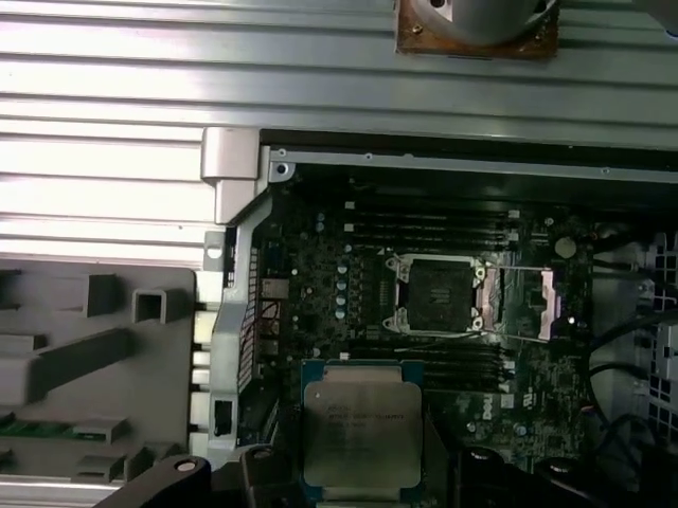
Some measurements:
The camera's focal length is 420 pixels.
Question: I need to know if the surface at (605, 434) is closer than 0.61 m to the camera.
(1) No
(2) Yes
Answer: 2

Question: What's the distance from my viewpoint to the motherboard seen at (319, 275)?
(1) 0.39 m
(2) 0.72 m
Answer: 1

Question: the depth at the surface at (532, 37)?
(1) 0.40 m
(2) 0.75 m
Answer: 1

